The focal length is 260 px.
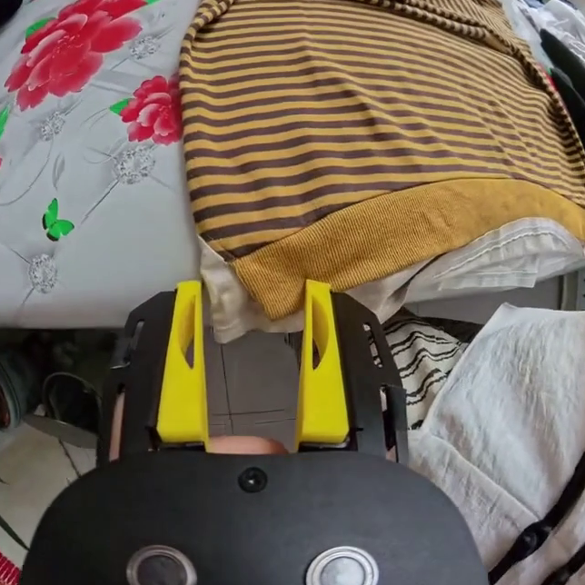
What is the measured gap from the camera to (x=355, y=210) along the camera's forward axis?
0.510 ft

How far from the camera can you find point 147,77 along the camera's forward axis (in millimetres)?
136

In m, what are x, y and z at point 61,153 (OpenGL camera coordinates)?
(-0.180, 0.111, -0.128)

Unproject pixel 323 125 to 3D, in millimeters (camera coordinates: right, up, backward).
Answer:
(25, 116, -157)

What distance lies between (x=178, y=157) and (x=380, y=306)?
0.178 metres

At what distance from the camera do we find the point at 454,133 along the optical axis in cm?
18.0

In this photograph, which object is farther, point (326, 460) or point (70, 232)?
point (70, 232)

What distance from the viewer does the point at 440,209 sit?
0.165m

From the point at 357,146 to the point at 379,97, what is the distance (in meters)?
0.062

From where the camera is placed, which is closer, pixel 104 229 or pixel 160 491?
pixel 160 491

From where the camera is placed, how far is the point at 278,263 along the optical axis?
5.91 inches

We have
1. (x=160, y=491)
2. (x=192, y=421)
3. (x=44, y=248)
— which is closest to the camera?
(x=160, y=491)

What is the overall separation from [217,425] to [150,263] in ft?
3.127

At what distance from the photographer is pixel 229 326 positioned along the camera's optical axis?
165 mm

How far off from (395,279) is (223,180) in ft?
0.430

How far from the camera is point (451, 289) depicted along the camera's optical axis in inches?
7.94

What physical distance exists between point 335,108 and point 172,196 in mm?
135

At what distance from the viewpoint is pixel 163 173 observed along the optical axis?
14.4 centimetres

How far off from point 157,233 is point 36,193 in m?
0.123

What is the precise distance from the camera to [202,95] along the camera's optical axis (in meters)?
0.140

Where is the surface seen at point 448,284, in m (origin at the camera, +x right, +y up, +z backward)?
(0.133, 0.005, -0.197)

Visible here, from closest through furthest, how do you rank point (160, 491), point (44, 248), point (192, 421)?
point (160, 491) → point (192, 421) → point (44, 248)

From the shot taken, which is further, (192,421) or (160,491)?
(192,421)
